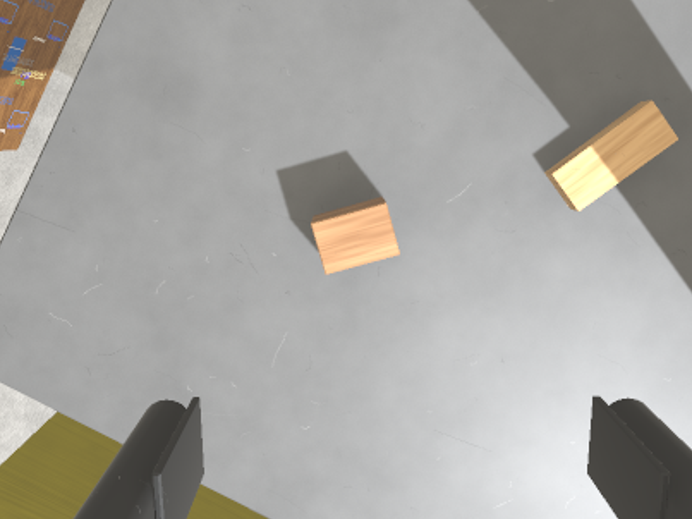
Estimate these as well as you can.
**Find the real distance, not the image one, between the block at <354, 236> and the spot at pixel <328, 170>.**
Approx. 2.3 in.

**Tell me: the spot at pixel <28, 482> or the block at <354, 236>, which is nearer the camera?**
The block at <354, 236>.

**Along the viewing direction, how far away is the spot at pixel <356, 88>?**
Approx. 15.9 in.

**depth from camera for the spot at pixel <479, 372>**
Approx. 17.4 in.

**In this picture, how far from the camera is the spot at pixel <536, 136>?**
Approx. 16.2 in.

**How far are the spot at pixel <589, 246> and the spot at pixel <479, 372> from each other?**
Approx. 4.5 in.

